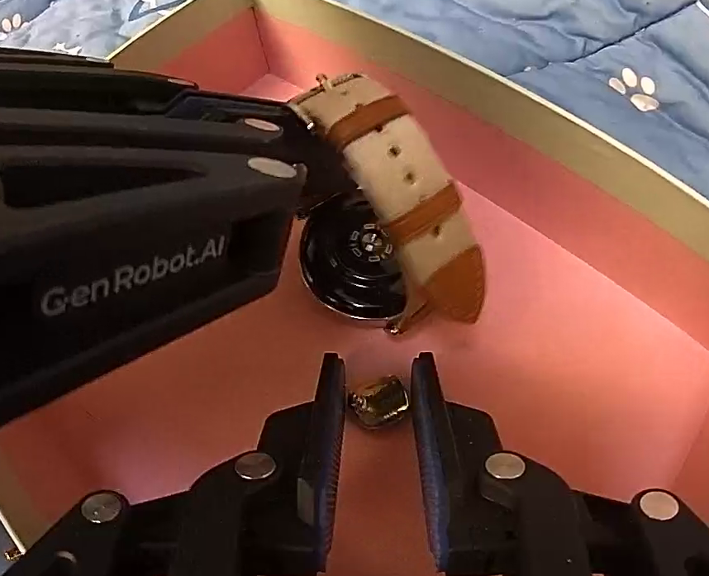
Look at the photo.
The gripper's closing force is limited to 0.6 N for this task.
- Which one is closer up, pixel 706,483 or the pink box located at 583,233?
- The closer one is pixel 706,483.
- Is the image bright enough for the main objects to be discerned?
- Yes, the lighting is sufficient for the main objects to be discerned.
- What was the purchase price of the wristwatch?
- The photo cannot show this.
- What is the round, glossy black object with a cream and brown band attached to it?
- It is a wristwatch, seen with the back of its case exposed.
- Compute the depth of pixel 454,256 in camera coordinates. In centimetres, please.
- Its depth is about 9.8 centimeters.
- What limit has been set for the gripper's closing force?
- 0.6 N
